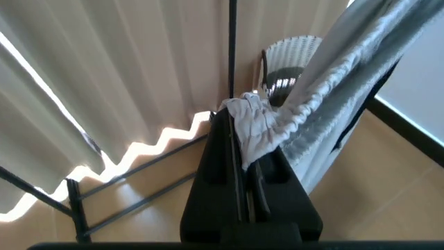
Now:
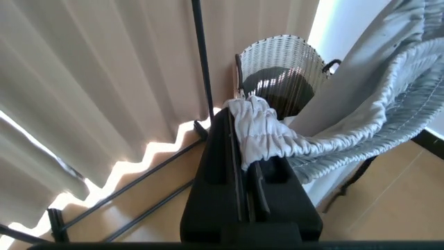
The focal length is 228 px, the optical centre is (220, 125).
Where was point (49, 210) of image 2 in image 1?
[68, 180]
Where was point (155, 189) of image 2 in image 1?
[167, 172]
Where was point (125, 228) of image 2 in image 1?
[136, 206]
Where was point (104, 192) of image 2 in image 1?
[118, 169]
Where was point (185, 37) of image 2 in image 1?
[214, 29]
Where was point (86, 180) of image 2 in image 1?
[103, 155]
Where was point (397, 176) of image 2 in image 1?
[405, 186]
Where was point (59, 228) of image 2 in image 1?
[76, 198]
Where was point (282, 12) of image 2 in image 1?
[309, 14]
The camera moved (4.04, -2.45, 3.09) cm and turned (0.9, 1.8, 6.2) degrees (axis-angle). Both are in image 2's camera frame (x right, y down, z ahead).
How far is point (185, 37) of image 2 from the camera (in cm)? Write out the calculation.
Match in image 1: (214, 29)
Lens distortion: small
Without the rotation = (214, 29) rotated by (-0.9, -1.8, -6.2) degrees = (197, 35)
Parallax in x = 197 - 185 = 12 px
Pixels from centre = 197 - 220 = -23 px
Depth = (focal length * move right - pixels from centre * move ahead) / parallax = (228 * 4.04 - (-23) * 3.09) / 12 = (921.12 - (-71.07)) / 12 = 992.19 / 12 = 82.7 cm
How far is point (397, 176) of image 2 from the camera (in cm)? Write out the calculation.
Match in image 1: (405, 186)
Lens distortion: small
Without the rotation = (405, 186) rotated by (-0.9, -1.8, -6.2) degrees = (400, 169)
Parallax in y = 169 - 176 = -7 px, too small to triangulate
Depth by eye ≈ 99.7 cm
